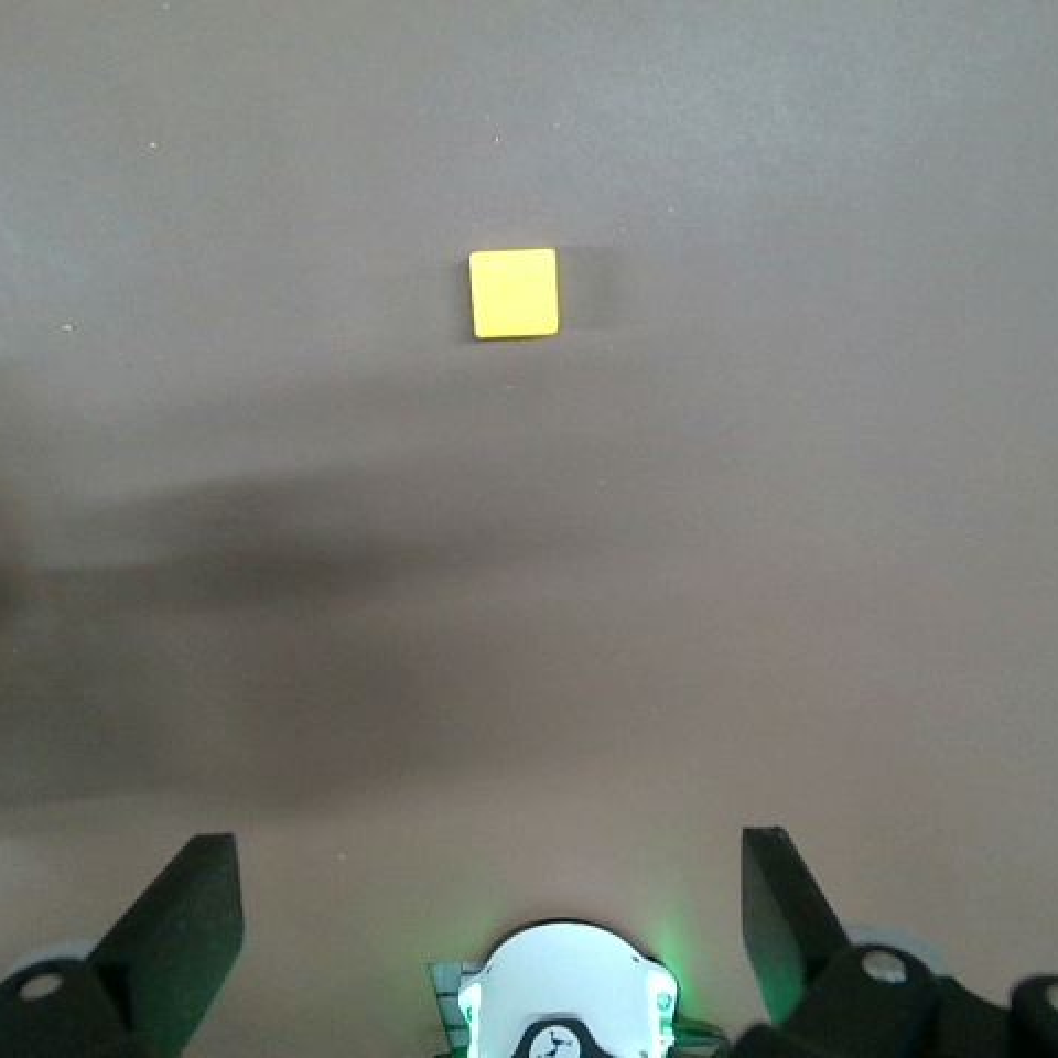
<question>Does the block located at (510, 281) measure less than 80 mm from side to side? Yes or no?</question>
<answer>yes</answer>
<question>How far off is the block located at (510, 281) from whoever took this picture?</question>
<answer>about 0.492 m</answer>
